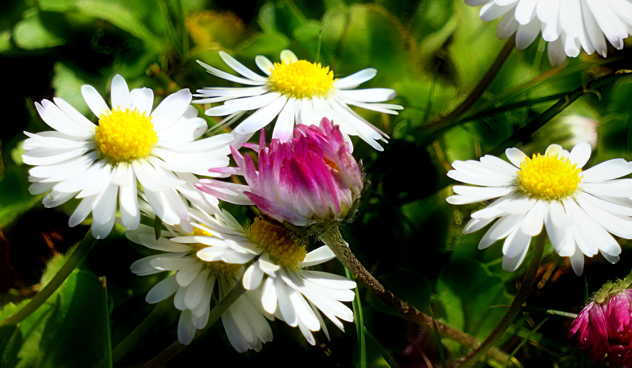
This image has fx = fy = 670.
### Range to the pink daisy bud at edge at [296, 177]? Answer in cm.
6.3

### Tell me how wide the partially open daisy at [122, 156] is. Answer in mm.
22

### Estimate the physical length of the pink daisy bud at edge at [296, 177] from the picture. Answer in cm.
1.6

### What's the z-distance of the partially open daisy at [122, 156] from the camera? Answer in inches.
2.8

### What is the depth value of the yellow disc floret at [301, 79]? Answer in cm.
8.6

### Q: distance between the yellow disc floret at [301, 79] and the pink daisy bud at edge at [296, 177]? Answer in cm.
2.6

